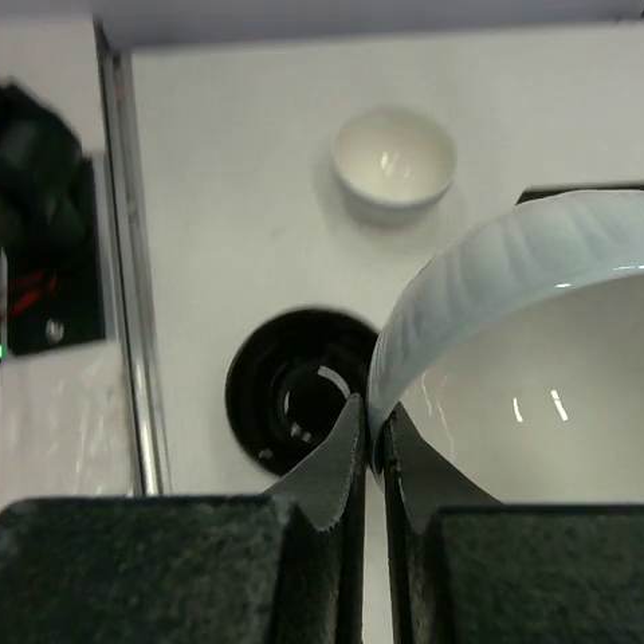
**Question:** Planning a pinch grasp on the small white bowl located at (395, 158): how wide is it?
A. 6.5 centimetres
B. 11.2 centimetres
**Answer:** B

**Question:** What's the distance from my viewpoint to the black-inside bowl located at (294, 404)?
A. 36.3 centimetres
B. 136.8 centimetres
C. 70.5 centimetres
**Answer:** A

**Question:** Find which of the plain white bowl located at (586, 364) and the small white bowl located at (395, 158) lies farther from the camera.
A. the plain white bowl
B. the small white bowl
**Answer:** B

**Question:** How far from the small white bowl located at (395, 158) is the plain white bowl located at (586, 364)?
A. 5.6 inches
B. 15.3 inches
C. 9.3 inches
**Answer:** B

